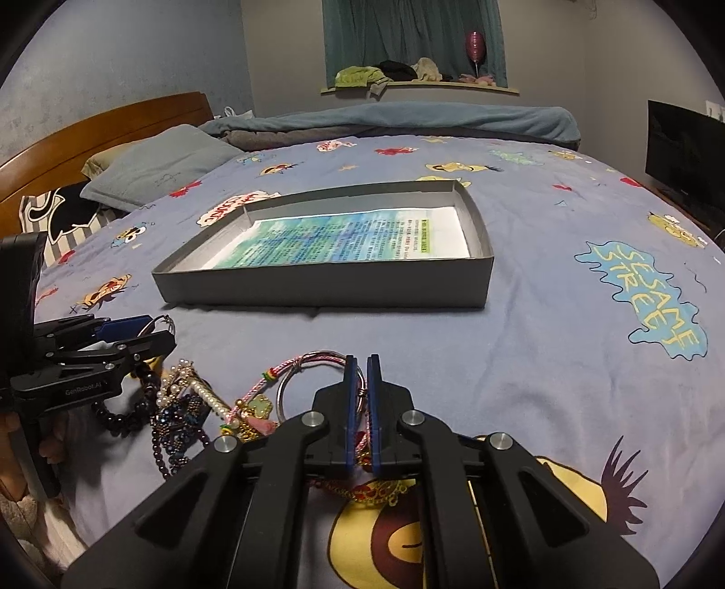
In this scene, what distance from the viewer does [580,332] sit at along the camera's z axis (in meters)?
0.137

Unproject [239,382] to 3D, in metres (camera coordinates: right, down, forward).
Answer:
(-0.071, 0.051, 0.151)

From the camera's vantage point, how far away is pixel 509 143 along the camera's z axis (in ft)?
2.507

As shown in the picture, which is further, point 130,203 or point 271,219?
point 130,203

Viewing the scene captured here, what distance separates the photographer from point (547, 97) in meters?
1.412

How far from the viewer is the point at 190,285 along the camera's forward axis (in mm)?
207

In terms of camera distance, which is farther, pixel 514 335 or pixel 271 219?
pixel 271 219

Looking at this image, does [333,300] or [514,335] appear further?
[333,300]

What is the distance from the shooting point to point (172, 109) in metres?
1.094

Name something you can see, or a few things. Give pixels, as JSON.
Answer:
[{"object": "wooden headboard", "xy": [91, 132]}]

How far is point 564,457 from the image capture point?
0.277 feet

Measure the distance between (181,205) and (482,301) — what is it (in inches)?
27.00

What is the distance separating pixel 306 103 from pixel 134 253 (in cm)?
221.8

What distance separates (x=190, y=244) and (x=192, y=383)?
0.653 ft

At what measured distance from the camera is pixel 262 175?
26.51 inches

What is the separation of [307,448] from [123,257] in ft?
1.801

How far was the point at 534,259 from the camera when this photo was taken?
20.7cm

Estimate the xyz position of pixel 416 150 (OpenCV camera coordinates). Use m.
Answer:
(0.162, -0.411, 0.695)
